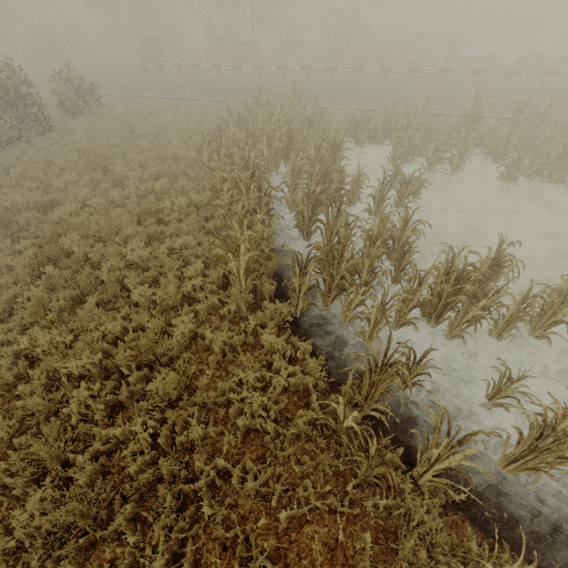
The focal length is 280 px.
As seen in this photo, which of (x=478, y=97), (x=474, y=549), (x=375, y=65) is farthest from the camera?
(x=375, y=65)

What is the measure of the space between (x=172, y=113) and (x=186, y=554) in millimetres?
19683

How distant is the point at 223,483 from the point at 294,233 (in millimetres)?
6413

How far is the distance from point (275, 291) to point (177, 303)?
220cm

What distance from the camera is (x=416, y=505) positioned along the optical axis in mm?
3482

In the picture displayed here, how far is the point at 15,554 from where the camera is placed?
364 centimetres

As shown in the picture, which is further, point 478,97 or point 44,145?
point 44,145

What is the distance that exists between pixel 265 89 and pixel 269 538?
23397mm

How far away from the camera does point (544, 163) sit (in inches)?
389

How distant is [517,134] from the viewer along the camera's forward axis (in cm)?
1078

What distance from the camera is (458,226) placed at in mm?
9352

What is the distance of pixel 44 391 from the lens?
4918mm

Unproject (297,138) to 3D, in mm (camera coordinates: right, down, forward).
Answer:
(535, -5640, 11039)

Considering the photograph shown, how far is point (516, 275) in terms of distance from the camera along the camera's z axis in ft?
25.0

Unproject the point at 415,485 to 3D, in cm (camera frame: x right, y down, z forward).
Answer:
(186, 284, 401)

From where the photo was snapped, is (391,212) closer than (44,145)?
Yes

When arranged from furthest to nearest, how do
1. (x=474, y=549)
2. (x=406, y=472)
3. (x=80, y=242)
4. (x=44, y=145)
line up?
(x=44, y=145)
(x=80, y=242)
(x=406, y=472)
(x=474, y=549)

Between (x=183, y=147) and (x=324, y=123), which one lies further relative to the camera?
(x=324, y=123)

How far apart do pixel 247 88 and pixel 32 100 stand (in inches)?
495

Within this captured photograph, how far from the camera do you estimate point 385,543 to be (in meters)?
3.59

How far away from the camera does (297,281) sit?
5.46 metres

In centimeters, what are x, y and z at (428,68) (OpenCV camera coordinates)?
(1005, -1500, 1980)
